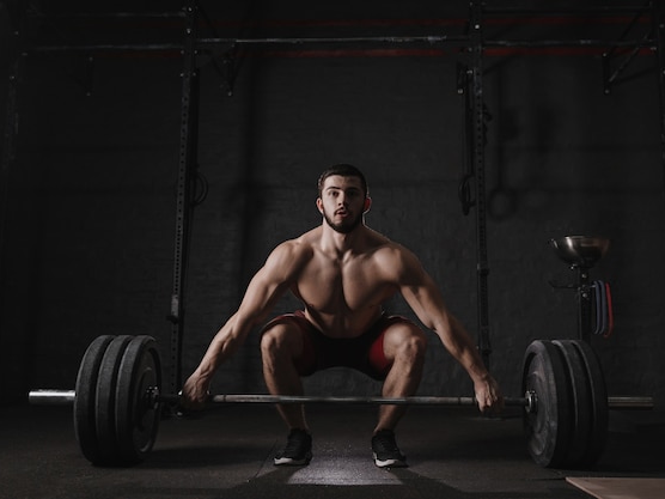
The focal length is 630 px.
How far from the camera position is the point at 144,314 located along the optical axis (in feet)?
13.9

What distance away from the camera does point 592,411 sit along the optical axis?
194cm

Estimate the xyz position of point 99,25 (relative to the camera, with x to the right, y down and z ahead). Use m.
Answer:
(-1.69, -1.62, 4.58)

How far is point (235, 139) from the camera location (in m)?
4.44

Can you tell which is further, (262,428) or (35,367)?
(35,367)

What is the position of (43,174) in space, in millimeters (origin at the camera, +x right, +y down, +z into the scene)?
(-2013, -525, 4414)

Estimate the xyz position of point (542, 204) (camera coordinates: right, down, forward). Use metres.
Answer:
(1.43, -0.31, 4.25)

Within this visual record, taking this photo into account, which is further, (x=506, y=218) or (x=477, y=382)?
(x=506, y=218)

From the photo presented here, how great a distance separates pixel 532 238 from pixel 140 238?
2.67 metres

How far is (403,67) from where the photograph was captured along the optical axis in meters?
4.45

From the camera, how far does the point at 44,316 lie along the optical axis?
4.27 metres

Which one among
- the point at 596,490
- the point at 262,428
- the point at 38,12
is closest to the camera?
the point at 596,490

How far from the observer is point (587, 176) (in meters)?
4.25

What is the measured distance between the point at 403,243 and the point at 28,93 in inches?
111

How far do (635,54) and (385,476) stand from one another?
129 inches

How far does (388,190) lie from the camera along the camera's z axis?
14.1 feet

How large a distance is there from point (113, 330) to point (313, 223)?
5.02 ft

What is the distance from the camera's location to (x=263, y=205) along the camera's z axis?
436 cm

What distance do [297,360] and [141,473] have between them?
63 cm

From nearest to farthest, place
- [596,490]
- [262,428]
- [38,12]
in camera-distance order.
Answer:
[596,490]
[262,428]
[38,12]

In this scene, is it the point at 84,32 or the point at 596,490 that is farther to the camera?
the point at 84,32

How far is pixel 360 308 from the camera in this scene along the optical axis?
224 cm

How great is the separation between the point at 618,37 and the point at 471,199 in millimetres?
1571
